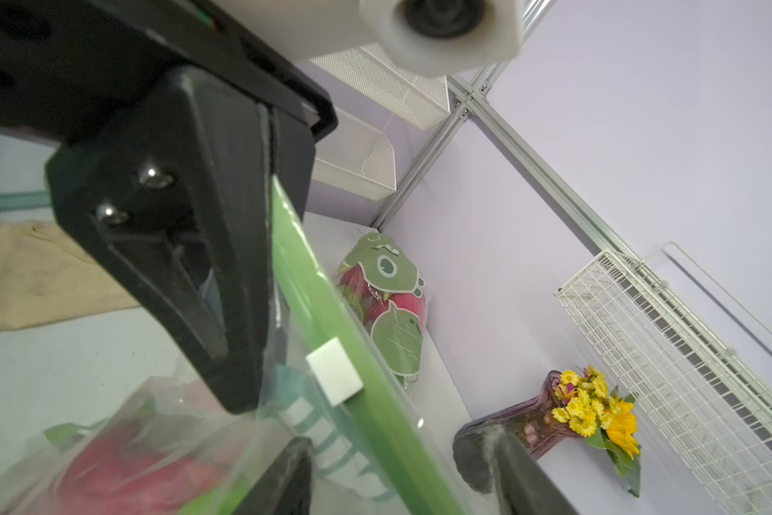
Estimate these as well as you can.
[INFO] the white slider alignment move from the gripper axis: left by 0.6 in and up by 1.3 in
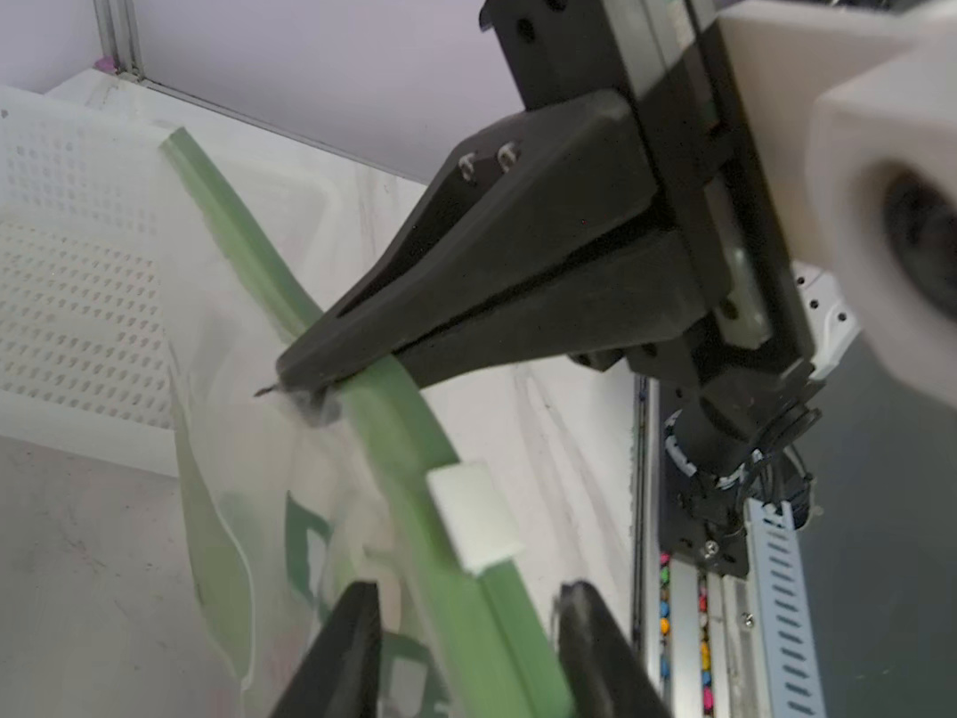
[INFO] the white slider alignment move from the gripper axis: left by 0.0 in and up by 0.9 in
